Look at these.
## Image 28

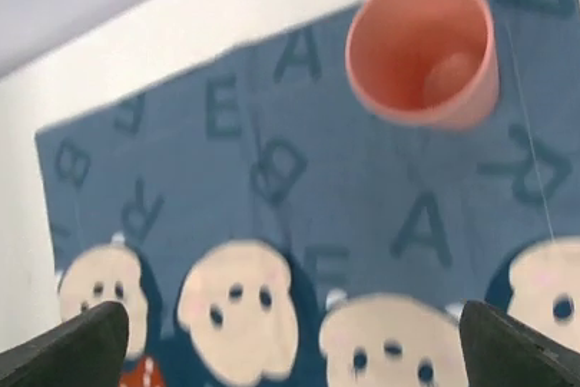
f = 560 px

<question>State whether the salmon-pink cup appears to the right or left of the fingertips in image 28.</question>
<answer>right</answer>
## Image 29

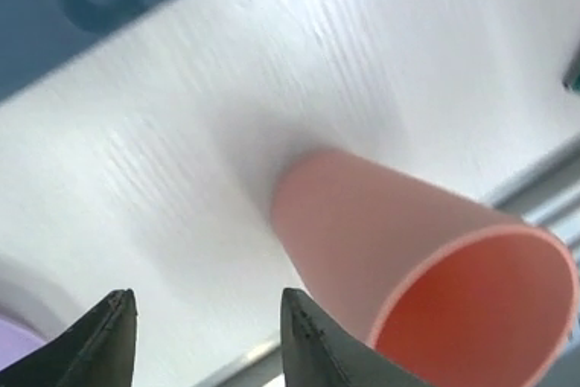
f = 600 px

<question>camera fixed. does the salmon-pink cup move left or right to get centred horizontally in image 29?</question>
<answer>left</answer>
